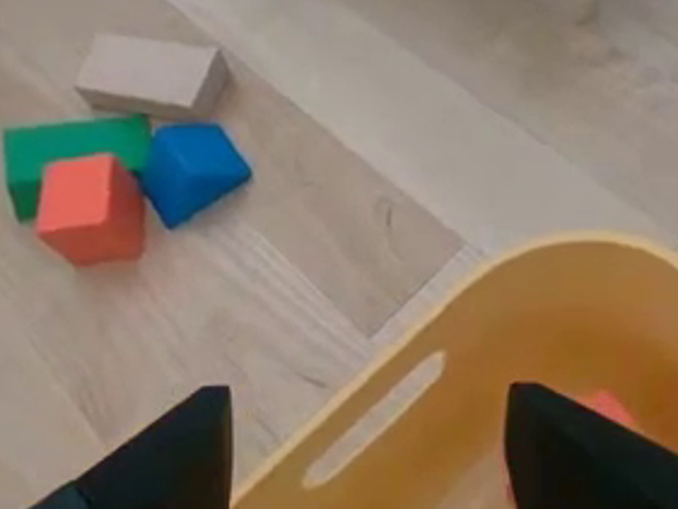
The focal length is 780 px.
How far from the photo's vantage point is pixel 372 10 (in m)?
0.327

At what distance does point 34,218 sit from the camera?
32.1 cm

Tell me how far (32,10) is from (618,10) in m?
0.266

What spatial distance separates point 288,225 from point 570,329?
11.9 centimetres

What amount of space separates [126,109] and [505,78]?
0.509 ft

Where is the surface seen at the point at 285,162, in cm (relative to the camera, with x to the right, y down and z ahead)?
(-2.1, -3.5, 30.5)

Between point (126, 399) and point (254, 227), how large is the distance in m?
0.079

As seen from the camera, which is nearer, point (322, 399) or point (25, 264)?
point (322, 399)

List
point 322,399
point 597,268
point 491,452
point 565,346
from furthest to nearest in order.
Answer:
1. point 322,399
2. point 491,452
3. point 565,346
4. point 597,268

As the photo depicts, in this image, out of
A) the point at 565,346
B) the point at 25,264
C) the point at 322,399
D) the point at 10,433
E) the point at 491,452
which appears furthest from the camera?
the point at 25,264

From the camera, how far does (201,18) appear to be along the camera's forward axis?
34.7 cm

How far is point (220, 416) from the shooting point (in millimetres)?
93

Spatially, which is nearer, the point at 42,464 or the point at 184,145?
the point at 42,464

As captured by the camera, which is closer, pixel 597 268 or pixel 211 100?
pixel 597 268

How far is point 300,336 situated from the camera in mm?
272

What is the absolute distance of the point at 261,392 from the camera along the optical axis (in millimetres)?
267

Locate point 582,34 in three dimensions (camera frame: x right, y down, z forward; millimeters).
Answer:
(90, -81, 299)

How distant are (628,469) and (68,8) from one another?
0.361 m

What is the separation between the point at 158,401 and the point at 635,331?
0.161 m

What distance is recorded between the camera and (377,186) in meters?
0.291

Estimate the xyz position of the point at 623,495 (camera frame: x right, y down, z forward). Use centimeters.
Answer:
(2.7, 2.3, 7.5)

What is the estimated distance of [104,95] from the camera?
327 millimetres

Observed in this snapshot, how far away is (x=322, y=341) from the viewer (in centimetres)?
27.0
